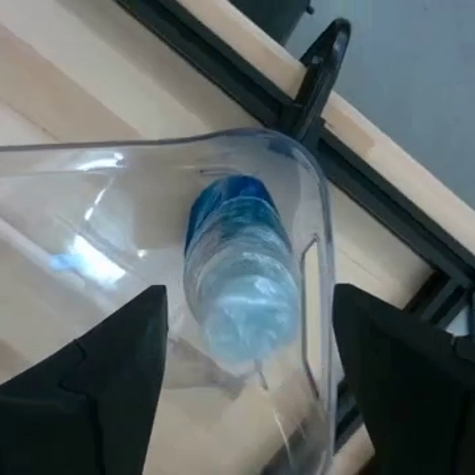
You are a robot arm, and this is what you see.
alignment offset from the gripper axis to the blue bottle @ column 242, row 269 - Left: 0.004 m, up: 0.007 m.
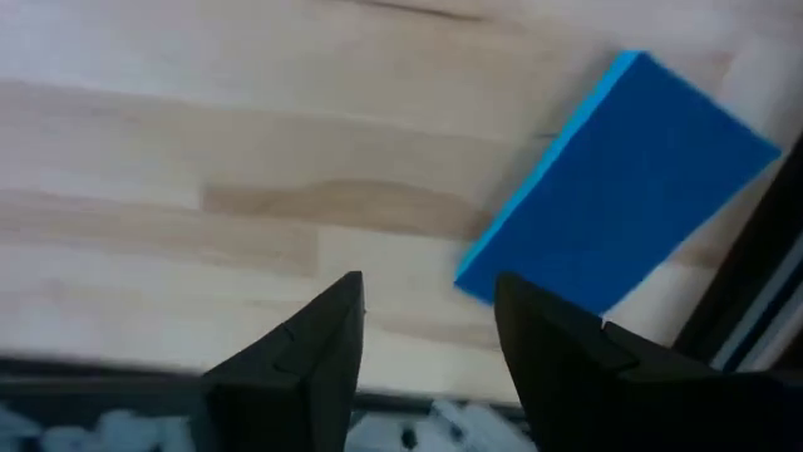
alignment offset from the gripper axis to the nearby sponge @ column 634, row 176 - Right: 0.074 m, up: 0.019 m.
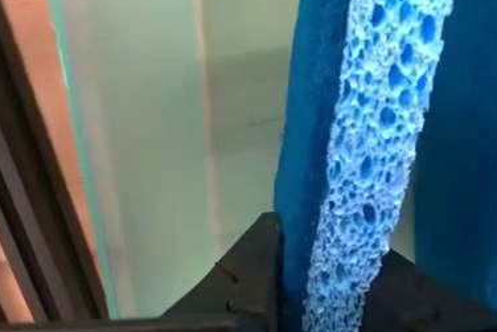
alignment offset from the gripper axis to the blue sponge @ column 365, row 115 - Right: 0.004 m, up: 0.040 m.
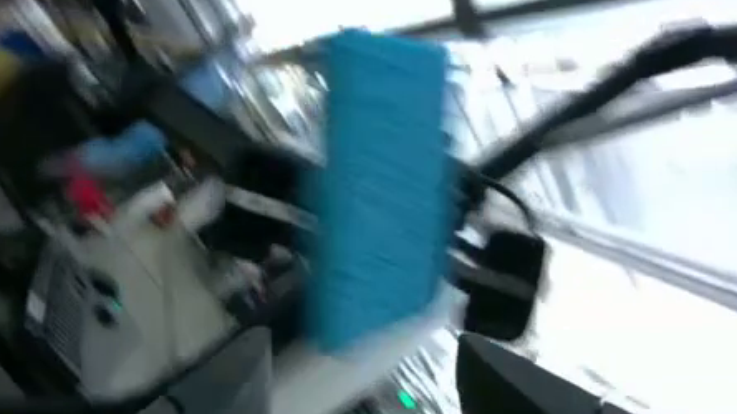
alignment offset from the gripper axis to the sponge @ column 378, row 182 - Right: 0.008 m, up: 0.019 m.
